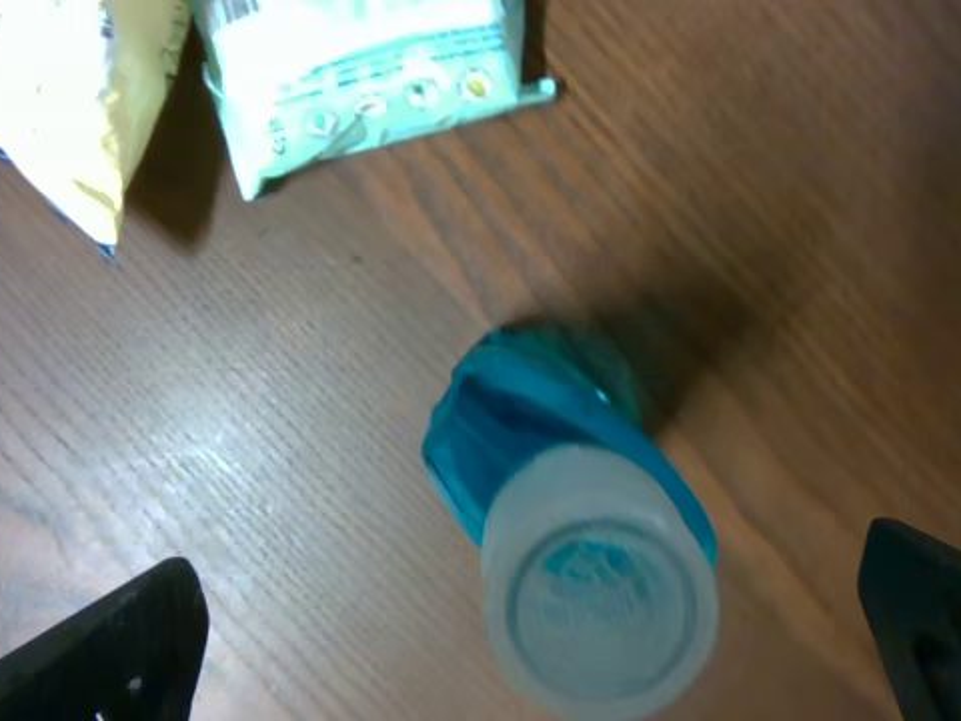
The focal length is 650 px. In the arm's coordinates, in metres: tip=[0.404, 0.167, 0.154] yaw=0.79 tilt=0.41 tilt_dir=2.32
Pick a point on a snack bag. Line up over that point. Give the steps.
Snack bag: pixel (45, 71)
Spot straight below the gripper: (507, 595)
Gap right in the image ≈ -0.142 m
Gap up in the image ≈ 0.121 m
Image right, in the arm's axes = (cos(yaw), sin(yaw)) = (cos(0.79), sin(0.79)) = (0.704, 0.710)
Image up, in the arm's axes = (-sin(yaw), cos(yaw)) = (-0.710, 0.704)
Move = gap right · image right + gap up · image up = -0.142 · (0.704, 0.710) + 0.121 · (-0.710, 0.704) = (-0.186, -0.016) m
New position = tip + move = (0.404, 0.167) + (-0.186, -0.016) = (0.218, 0.151) m
Length of the move = √((-0.186)² + (-0.016)²) = 0.187 m
Lined up already (within 0.02 m)? 0.187 ≥ 0.02, so no
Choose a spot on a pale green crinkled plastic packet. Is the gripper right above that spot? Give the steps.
Pale green crinkled plastic packet: pixel (343, 77)
Spot straight below the gripper: (507, 595)
Gap right in the image ≈ -0.055 m
Gap up in the image ≈ 0.128 m
Image right, in the arm's axes = (cos(yaw), sin(yaw)) = (cos(0.79), sin(0.79)) = (0.704, 0.710)
Image up, in the arm's axes = (-sin(yaw), cos(yaw)) = (-0.710, 0.704)
Move = gap right · image right + gap up · image up = -0.055 · (0.704, 0.710) + 0.128 · (-0.710, 0.704) = (-0.130, 0.051) m
New position = tip + move = (0.404, 0.167) + (-0.130, 0.051) = (0.274, 0.218) m
Length of the move = √((-0.130)² + 0.051²) = 0.140 m
Lined up (within 0.02 m)? 0.140 ≥ 0.02, so no
